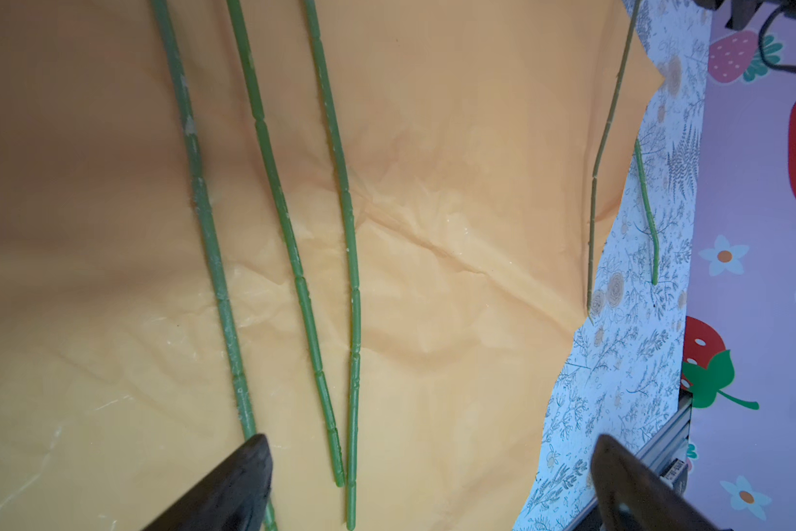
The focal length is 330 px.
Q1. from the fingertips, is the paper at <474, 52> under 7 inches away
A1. No

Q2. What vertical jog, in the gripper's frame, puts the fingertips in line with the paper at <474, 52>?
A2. 4.2 inches up

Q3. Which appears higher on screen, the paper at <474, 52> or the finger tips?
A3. The paper at <474, 52>

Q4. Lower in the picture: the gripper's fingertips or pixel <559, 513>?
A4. Pixel <559, 513>

